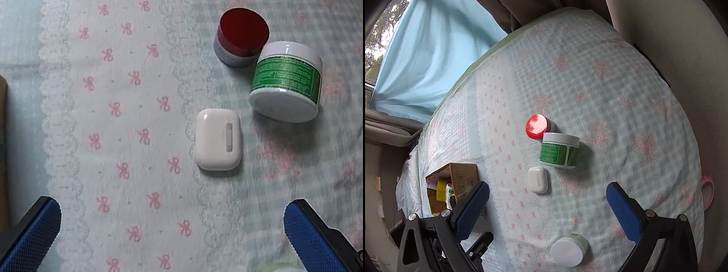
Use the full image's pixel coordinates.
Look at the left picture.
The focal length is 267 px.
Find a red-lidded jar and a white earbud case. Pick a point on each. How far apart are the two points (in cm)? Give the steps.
Red-lidded jar: pixel (241, 36), depth ≈ 24.6 cm
White earbud case: pixel (217, 140), depth ≈ 24.0 cm
Difference in the image plane ≈ 10.5 cm
Depth difference = 24.6 - 24.0 = 0.6 cm
Straight-line distance = √(difference in the image plane² + depth difference²) = √(10.5² + 0.6²) = 10.5 cm
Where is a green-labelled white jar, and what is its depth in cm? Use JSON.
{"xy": [286, 81], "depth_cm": 21.0}
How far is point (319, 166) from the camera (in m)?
0.253
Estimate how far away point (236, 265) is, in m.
0.227
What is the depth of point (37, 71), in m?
0.260
